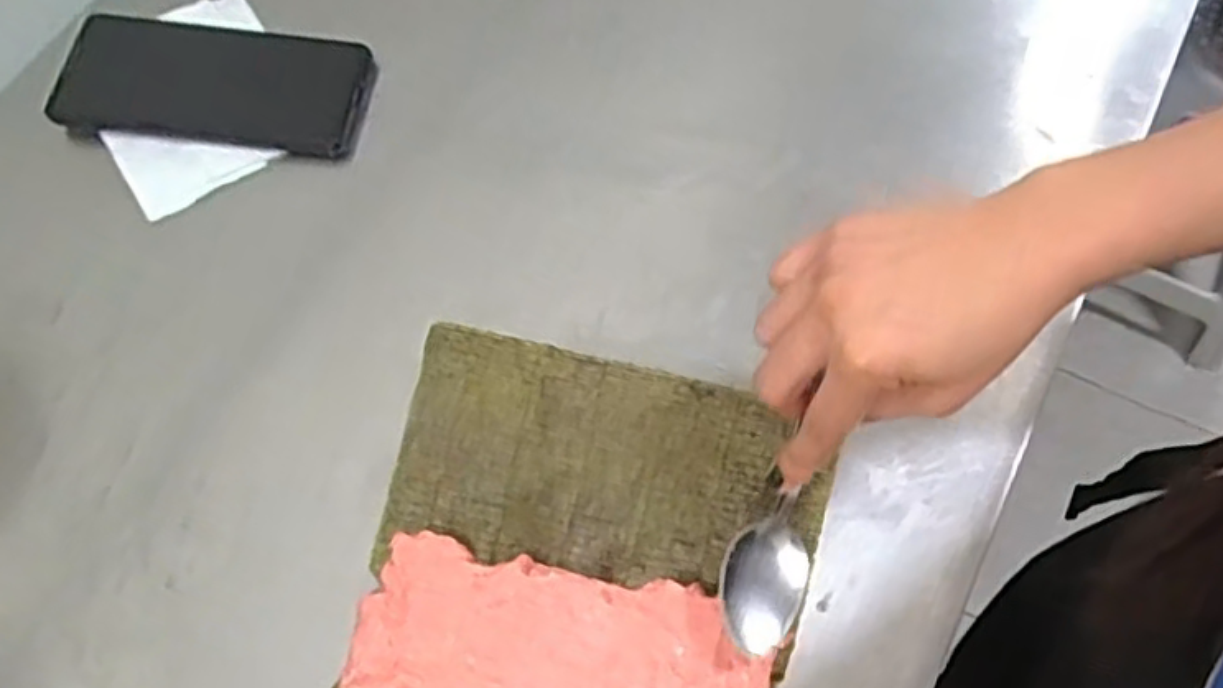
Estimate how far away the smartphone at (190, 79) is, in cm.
55.3
